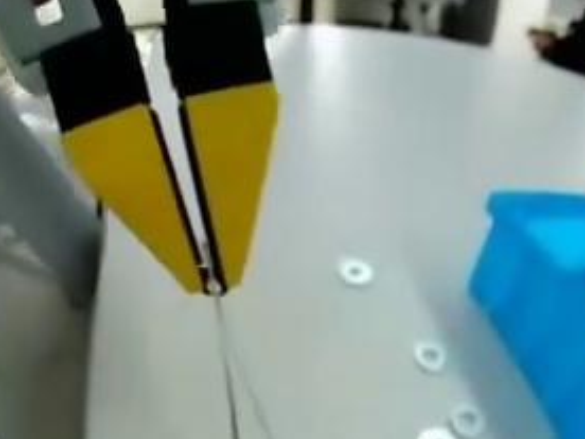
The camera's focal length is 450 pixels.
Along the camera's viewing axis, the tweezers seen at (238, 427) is 14.9 cm out.
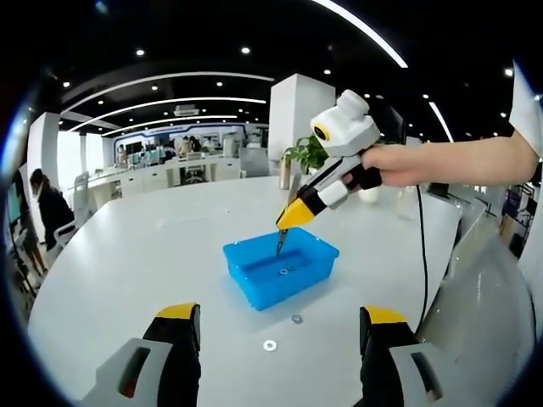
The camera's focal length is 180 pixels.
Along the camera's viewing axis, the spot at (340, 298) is 26.1 cm out.
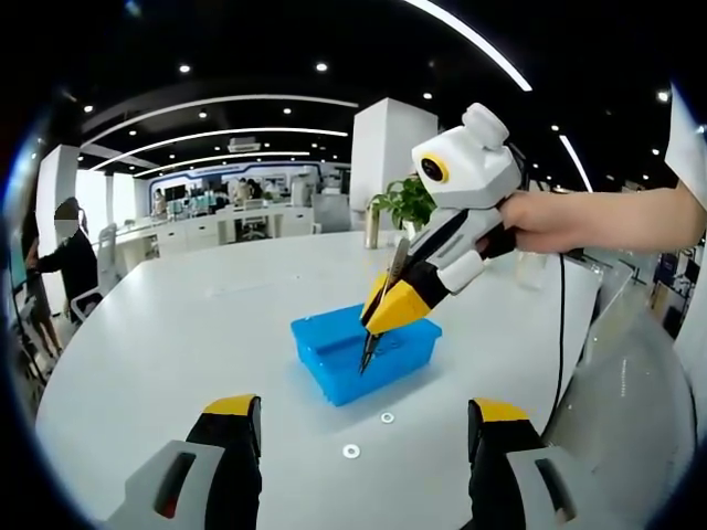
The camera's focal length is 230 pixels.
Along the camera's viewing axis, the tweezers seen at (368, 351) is 18.9 cm out.
